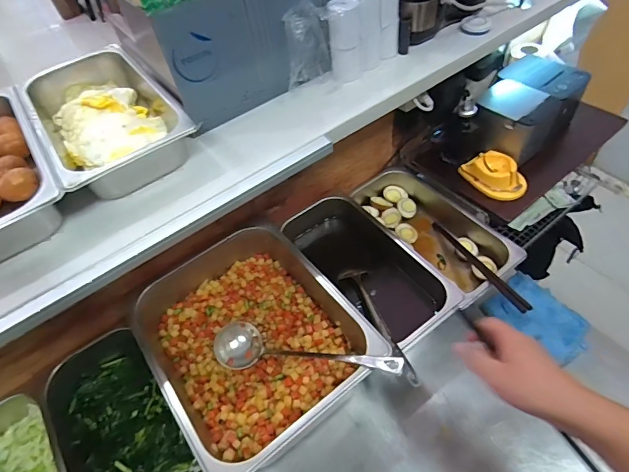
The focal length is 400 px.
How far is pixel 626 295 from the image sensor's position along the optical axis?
1511 millimetres

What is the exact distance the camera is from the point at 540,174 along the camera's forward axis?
754 millimetres

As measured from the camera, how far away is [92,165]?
0.54 meters

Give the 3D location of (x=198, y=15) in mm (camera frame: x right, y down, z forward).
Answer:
(-141, -268, 485)

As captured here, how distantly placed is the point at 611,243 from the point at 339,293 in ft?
5.80

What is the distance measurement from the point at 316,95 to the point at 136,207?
1.021 feet

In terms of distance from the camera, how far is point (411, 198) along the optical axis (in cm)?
84.4

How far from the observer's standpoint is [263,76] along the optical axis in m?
0.58

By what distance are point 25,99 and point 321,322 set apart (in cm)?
54.2

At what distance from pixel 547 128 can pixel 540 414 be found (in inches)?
21.96

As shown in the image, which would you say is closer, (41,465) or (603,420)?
(603,420)

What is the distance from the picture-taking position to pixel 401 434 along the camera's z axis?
60.8 cm

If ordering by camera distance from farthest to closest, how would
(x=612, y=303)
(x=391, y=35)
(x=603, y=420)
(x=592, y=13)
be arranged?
1. (x=612, y=303)
2. (x=592, y=13)
3. (x=391, y=35)
4. (x=603, y=420)

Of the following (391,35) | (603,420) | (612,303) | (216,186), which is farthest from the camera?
(612,303)

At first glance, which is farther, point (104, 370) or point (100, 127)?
point (104, 370)

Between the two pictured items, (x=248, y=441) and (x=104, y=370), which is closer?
(x=248, y=441)

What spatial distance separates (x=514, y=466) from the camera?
56.2cm

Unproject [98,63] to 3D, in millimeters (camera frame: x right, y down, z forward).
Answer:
(-349, -279, 645)

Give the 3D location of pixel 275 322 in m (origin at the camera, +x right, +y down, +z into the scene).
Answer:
(-0.064, 0.143, 0.661)

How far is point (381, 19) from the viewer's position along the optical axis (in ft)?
1.96

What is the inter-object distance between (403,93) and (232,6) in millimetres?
278

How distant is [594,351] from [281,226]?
0.55 metres

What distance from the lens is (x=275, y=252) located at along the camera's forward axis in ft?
2.33
